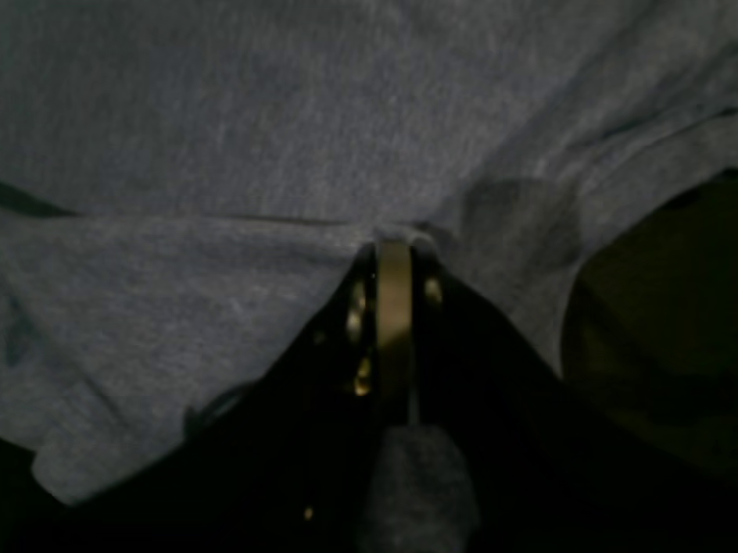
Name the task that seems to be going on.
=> Handling or folding a cloth
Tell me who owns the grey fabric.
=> I can't tell from the photo who owns it.
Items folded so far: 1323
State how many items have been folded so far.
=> So far, 1323 items have been folded.
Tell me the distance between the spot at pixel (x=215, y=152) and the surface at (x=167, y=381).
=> roughly 9.2 cm
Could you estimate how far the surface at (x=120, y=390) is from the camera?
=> roughly 15.9 cm
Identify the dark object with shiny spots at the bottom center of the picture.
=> The gripper
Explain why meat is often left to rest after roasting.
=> Resting lets the juices settle back through the meat so that it stays moist when cut.
